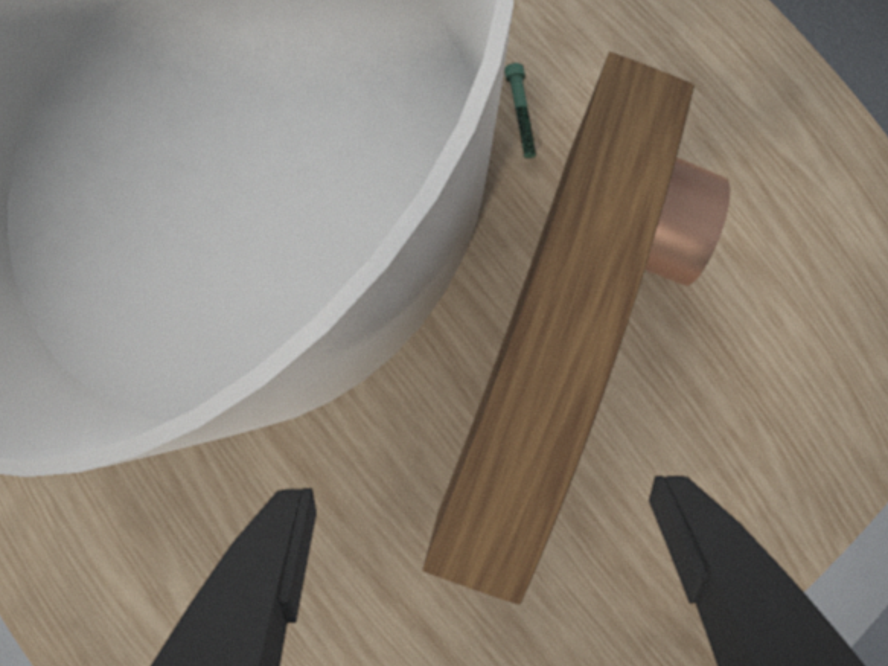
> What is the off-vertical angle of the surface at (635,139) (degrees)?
90
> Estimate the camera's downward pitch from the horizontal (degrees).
84
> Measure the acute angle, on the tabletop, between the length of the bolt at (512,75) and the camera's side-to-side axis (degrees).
83
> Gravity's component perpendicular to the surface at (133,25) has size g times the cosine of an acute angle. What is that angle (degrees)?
0
